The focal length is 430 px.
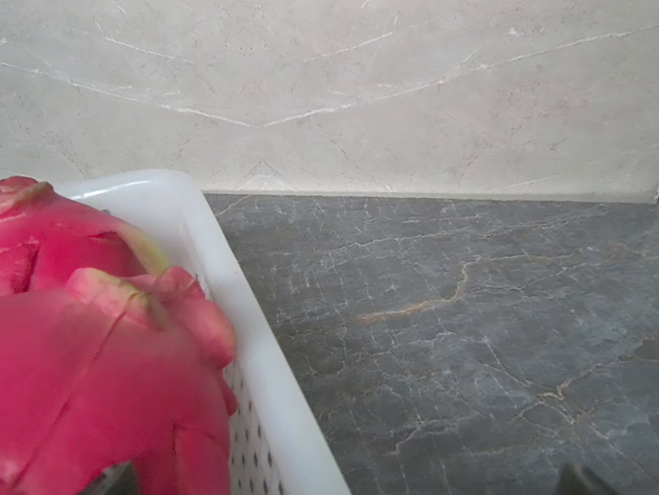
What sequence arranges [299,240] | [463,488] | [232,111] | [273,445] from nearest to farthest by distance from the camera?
[273,445]
[463,488]
[299,240]
[232,111]

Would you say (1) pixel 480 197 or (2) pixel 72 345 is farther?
(1) pixel 480 197

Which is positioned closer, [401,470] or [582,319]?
[401,470]

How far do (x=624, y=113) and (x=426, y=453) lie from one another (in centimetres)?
36.3

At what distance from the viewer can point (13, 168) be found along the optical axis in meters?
0.526

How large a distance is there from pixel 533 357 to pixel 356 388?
0.391 feet

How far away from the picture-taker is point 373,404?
260 millimetres

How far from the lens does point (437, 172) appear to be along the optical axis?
1.495 ft

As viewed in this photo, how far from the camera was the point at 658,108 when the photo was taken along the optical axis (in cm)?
39.0

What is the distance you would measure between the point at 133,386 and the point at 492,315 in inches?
10.26

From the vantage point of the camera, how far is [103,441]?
0.097 meters

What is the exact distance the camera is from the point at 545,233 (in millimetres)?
380

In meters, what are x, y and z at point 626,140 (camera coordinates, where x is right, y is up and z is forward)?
(0.298, 0.100, 0.411)

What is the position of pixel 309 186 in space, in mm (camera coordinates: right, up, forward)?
(-22, 65, 486)

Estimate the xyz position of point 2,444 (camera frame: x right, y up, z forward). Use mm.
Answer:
(-64, -36, 90)

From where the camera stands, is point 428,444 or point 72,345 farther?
point 428,444

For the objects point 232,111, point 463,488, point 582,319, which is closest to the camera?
point 463,488

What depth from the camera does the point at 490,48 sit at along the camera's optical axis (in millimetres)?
384

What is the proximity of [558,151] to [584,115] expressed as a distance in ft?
0.128

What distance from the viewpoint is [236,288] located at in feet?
0.589

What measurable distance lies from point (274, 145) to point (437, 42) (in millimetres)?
191

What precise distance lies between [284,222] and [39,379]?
32.4 centimetres

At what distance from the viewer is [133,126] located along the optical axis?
476 mm
